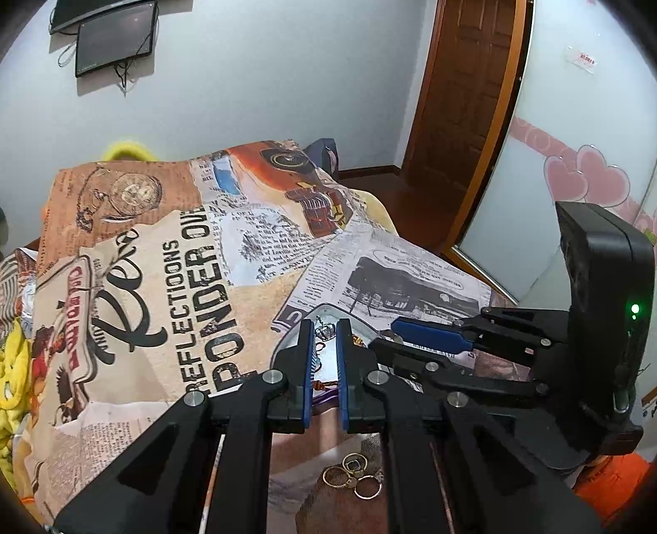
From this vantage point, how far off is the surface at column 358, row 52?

Its depth is about 122.5 cm.

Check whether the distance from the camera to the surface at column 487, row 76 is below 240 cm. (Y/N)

Y.

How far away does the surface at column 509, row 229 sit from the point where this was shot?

96.6 cm.

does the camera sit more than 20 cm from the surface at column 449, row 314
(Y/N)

Y.

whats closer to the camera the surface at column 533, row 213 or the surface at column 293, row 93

The surface at column 533, row 213 is closer.

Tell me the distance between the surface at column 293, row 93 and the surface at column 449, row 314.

Roughly 147.1 cm.

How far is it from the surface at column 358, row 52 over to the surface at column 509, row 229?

Straight line: 139.8 cm.

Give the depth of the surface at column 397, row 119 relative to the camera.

Depth: 180.9 cm.

